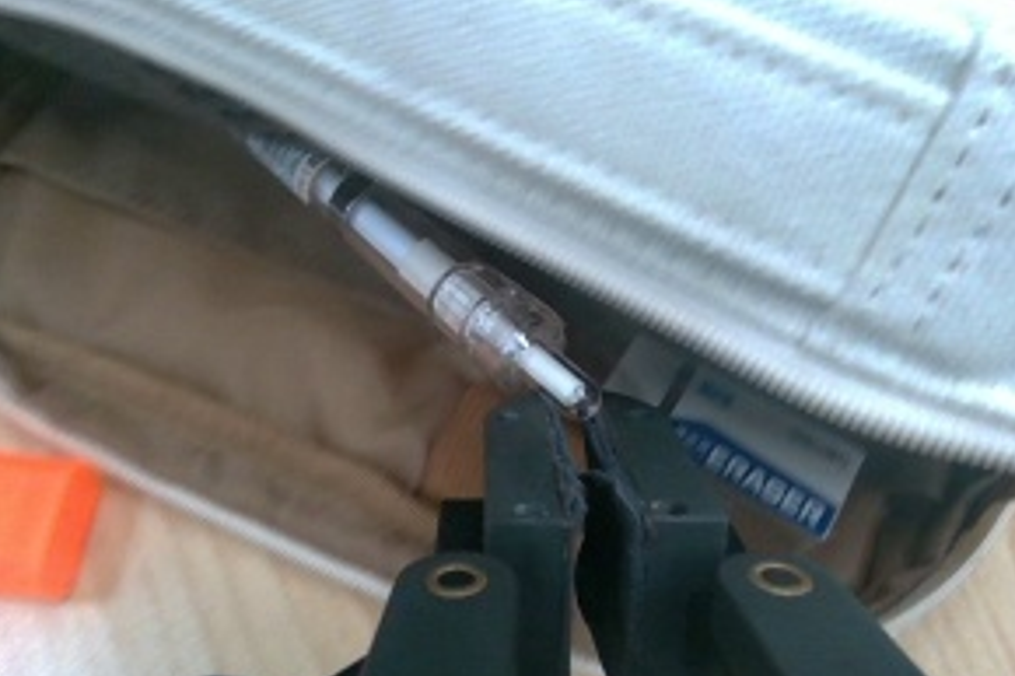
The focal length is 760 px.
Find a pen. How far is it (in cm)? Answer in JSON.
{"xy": [481, 306], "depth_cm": 9.9}
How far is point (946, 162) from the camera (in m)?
0.067
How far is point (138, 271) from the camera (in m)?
0.153
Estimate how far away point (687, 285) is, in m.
0.082
